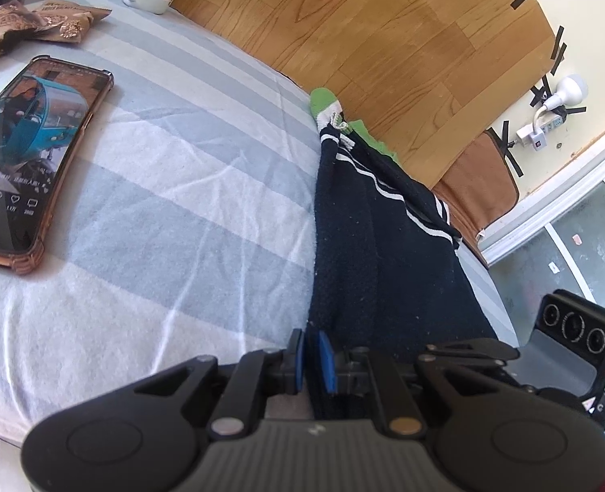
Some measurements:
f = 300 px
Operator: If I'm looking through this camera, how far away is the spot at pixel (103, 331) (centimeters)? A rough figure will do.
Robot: 10 centimeters
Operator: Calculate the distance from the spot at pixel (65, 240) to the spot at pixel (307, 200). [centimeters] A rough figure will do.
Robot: 19 centimeters
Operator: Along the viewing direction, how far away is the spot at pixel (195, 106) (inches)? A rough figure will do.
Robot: 9 inches
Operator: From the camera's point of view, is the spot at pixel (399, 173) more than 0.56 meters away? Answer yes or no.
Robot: no
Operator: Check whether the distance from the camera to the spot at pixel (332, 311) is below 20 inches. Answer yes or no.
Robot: yes
